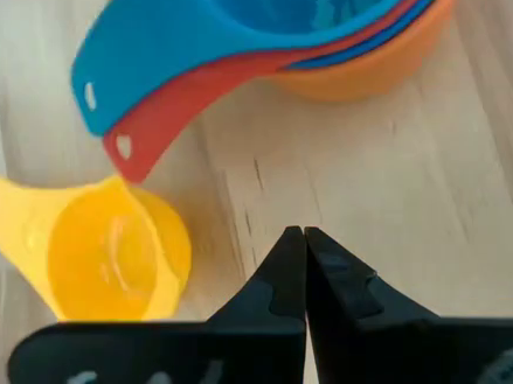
How far do I shift left or right to line up with the small yellow plastic measuring cup located at (91, 238) in inches? -> left: 3.7 inches
how far to the light blue measuring cup located at (193, 14) from gripper tips in each direction
[inches] -> left: 1.3 inches, up: 2.4 inches, forward: 0.8 inches
How far is the small yellow plastic measuring cup located at (91, 238) beyond where the jaws currently end, along the gripper axis in inches? -> around 2.4 inches
